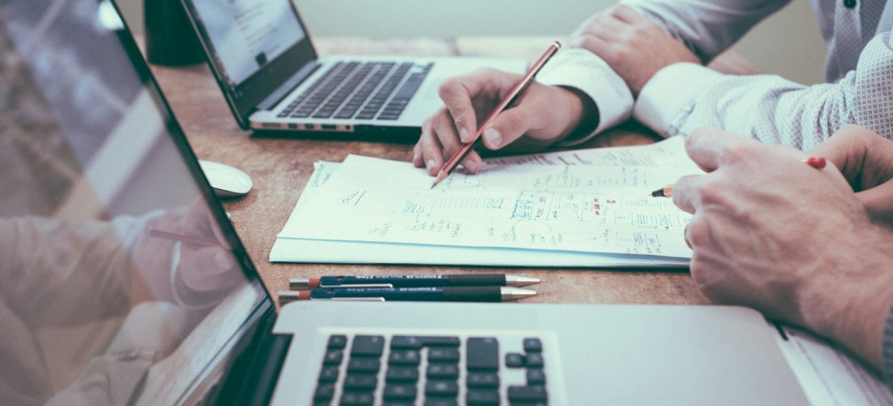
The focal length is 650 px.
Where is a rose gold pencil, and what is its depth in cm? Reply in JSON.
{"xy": [496, 113], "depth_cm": 49.6}
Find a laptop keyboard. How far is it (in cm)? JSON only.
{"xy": [359, 92], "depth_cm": 63.5}
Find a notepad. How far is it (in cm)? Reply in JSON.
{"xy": [494, 213], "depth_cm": 43.0}
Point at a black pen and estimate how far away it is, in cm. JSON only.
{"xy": [411, 294], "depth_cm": 35.5}
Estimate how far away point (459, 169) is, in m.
0.50
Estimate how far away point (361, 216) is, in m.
0.43
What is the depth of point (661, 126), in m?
0.56
